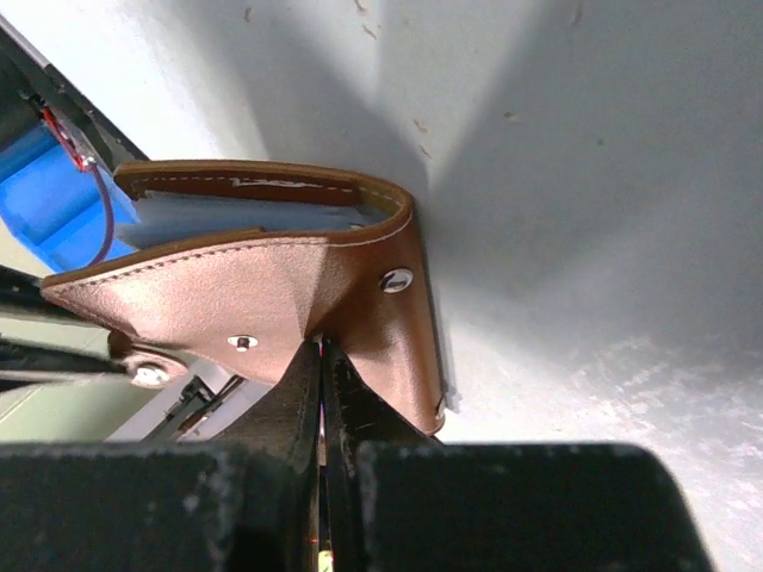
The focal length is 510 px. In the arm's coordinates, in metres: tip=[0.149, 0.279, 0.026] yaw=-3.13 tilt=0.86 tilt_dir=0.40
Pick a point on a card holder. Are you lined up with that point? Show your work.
Card holder: pixel (222, 297)
Where the gripper would land if lowered straight down: (372, 304)
Offset right in the picture: about -0.017 m
Offset up in the picture: about 0.037 m
Picture right, in the arm's axes = (cos(yaw), sin(yaw)) = (cos(-3.13), sin(-3.13)) = (-1.000, -0.012)
Picture up, in the arm's axes = (-sin(yaw), cos(yaw)) = (0.012, -1.000)
Move = offset right * picture right + offset up * picture up = -0.017 * (-1.000, -0.012) + 0.037 * (0.012, -1.000) = (0.017, -0.037) m
Goal = tip + move = (0.149, 0.279) + (0.017, -0.037) = (0.166, 0.242) m
Distance to move = sqrt(0.017^2 + (-0.037)^2) = 0.041 m
Lined up (within 0.02 m)? 0.041 >= 0.02, so no
